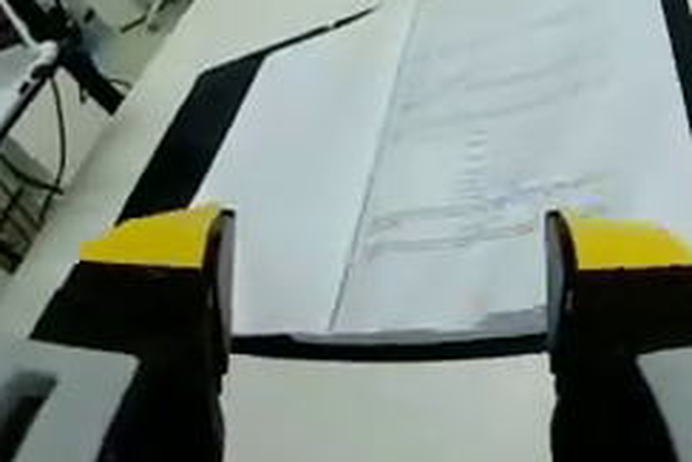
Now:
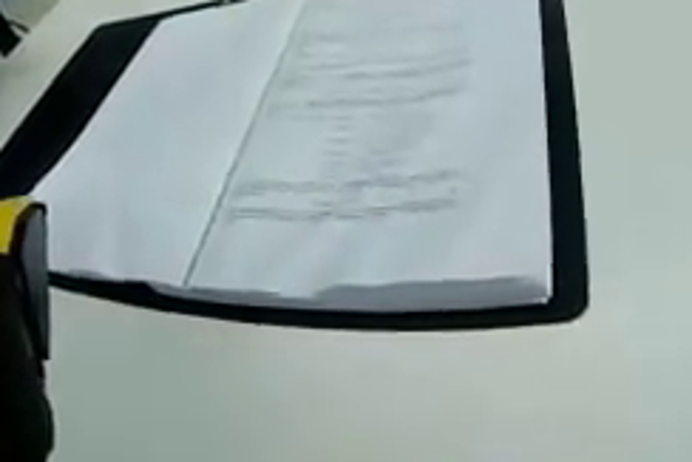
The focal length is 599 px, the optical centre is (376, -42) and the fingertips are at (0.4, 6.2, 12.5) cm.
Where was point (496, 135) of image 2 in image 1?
[636, 127]
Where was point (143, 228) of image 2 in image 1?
[279, 277]
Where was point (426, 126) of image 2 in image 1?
[562, 127]
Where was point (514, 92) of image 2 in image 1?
[646, 77]
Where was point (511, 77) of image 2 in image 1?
[641, 62]
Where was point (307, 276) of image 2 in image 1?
[460, 306]
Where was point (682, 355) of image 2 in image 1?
out of view
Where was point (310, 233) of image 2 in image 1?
[457, 260]
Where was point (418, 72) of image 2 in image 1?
[543, 71]
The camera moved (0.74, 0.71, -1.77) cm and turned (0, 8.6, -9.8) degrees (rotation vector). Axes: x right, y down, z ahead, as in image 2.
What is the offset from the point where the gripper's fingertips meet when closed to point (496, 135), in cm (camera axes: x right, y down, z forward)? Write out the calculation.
Same point in image 1: (636, 127)
Lens distortion: too large to triangulate
Depth ~ 29.7 cm
Right of the camera ~ 6.2 cm
Down from the camera ~ 9.2 cm
Offset = (right, down, depth) - fingertips = (6.2, 9.2, 29.7) - (0.4, 6.2, 12.5) = (5.8, 3.0, 17.2) cm
Would the fingertips close on that exact spot? no
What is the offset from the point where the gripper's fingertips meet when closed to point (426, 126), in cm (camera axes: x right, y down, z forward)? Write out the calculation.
Same point in image 1: (562, 127)
Lens distortion: too large to triangulate
Depth ~ 32.1 cm
Right of the camera ~ 2.8 cm
Down from the camera ~ 9.3 cm
Offset = (right, down, depth) - fingertips = (2.8, 9.3, 32.1) - (0.4, 6.2, 12.5) = (2.4, 3.1, 19.6) cm
Would the fingertips close on that exact spot? no
